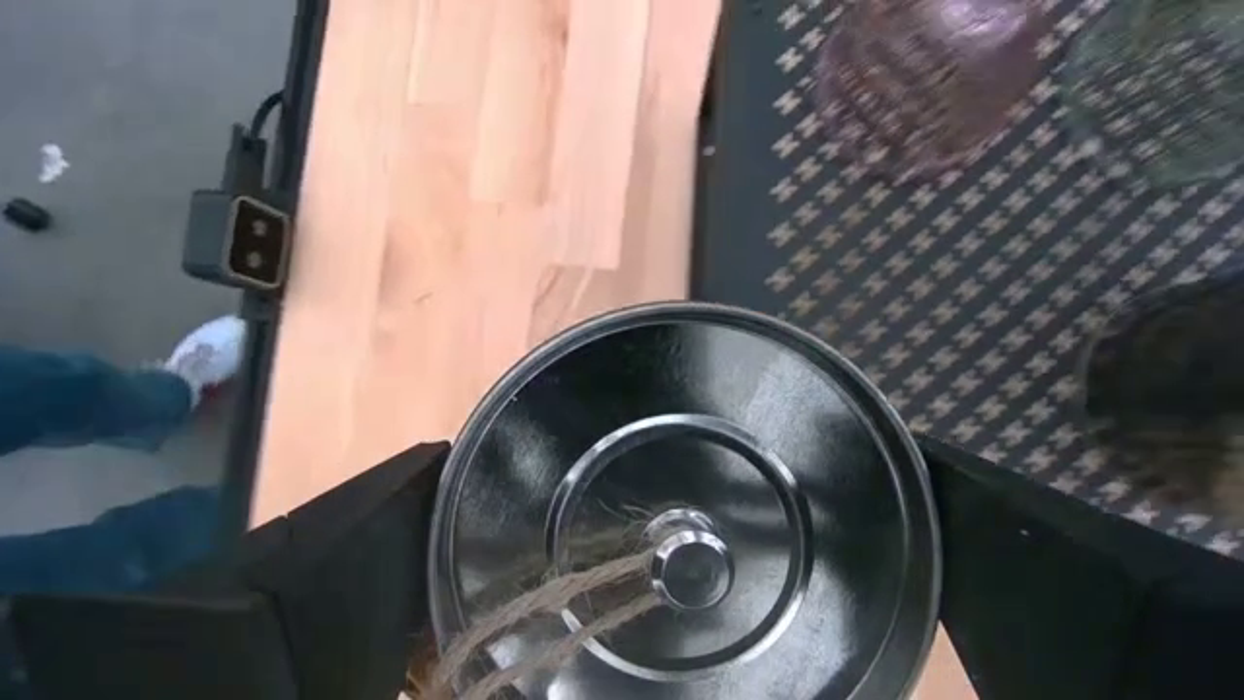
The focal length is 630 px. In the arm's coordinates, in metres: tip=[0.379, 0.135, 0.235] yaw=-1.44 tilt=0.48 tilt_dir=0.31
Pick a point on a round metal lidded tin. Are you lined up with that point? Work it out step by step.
Round metal lidded tin: at (679, 508)
Where the gripper would land: (674, 462)
Offset right in the image ≈ 0.000 m
Offset up in the image ≈ -0.007 m
Image right, in the arm's axes = (cos(yaw), sin(yaw)) = (cos(-1.44), sin(-1.44)) = (0.130, -0.991)
Image up, in the arm's axes = (-sin(yaw), cos(yaw)) = (0.991, 0.130)
Move = offset right · image right + offset up · image up = 0.000 · (0.130, -0.991) + (-0.007) · (0.991, 0.130) = (-0.007, -0.001) m
New position = tip + move = (0.379, 0.135) + (-0.007, -0.001) = (0.372, 0.134) m
Length of the move = √((-0.007)² + (-0.001)²) = 0.007 m
Lined up (within 0.02 m)? 0.007 < 0.02, so yes
